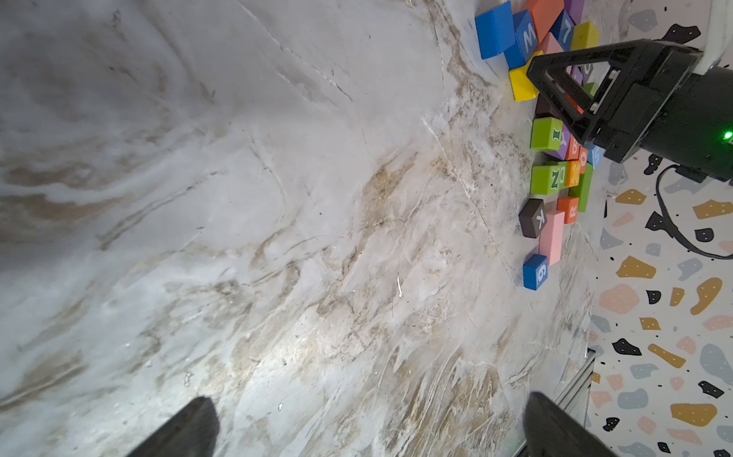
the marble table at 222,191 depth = 14.7 cm
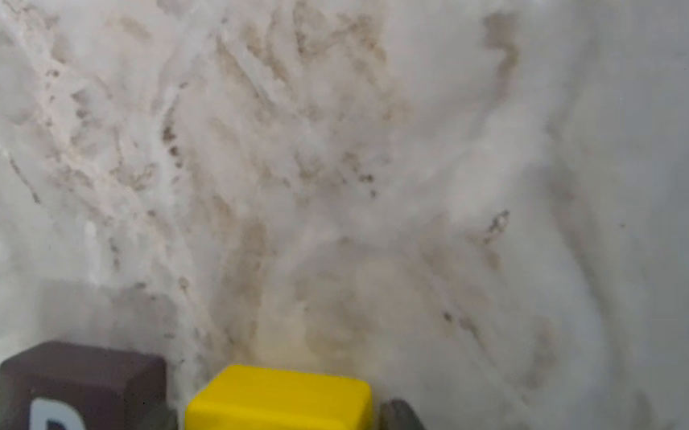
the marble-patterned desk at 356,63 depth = 10.3 cm
